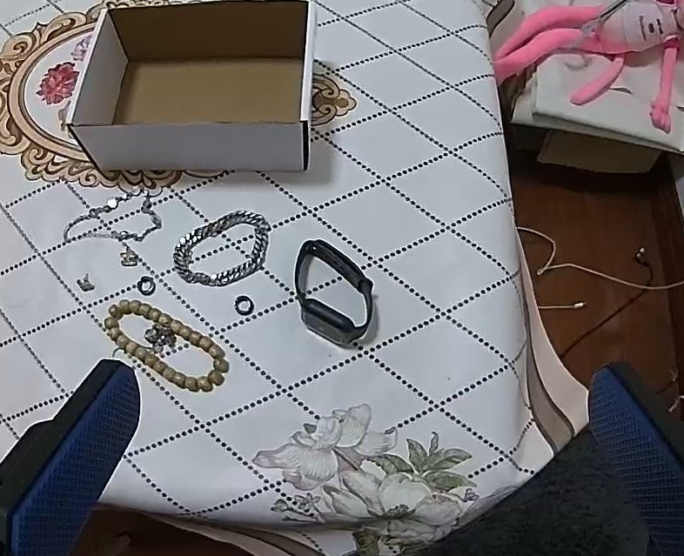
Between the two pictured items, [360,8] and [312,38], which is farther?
[360,8]

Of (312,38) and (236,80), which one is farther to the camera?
(236,80)

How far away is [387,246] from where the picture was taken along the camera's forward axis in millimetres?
407

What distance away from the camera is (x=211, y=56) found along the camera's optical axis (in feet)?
1.461

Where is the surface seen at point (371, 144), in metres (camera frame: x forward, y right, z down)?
(0.432, 0.024, -0.110)

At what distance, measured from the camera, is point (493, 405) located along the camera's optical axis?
37.0 centimetres

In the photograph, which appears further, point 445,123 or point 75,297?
point 445,123

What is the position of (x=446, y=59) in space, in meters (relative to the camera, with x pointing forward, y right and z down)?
(0.461, 0.097, -0.201)

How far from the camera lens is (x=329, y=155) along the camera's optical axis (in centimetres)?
42.7

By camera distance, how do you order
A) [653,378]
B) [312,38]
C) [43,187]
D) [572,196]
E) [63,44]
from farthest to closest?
[572,196] → [653,378] → [63,44] → [43,187] → [312,38]

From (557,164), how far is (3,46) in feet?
2.759

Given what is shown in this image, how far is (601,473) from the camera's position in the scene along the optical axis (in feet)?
1.111

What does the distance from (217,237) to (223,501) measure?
196 mm

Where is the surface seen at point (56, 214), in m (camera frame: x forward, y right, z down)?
(0.400, -0.238, -0.046)

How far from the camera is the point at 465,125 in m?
0.439

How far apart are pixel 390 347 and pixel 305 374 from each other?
0.063 m

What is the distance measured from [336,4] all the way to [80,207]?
307 millimetres

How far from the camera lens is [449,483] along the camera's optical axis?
35.7 centimetres

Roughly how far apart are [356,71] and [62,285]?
12.22 inches

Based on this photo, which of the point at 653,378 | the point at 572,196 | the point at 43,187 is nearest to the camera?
the point at 43,187

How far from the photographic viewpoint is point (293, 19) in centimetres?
40.9

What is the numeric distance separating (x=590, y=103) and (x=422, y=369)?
23.93 inches

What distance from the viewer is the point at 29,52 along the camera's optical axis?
0.446 metres
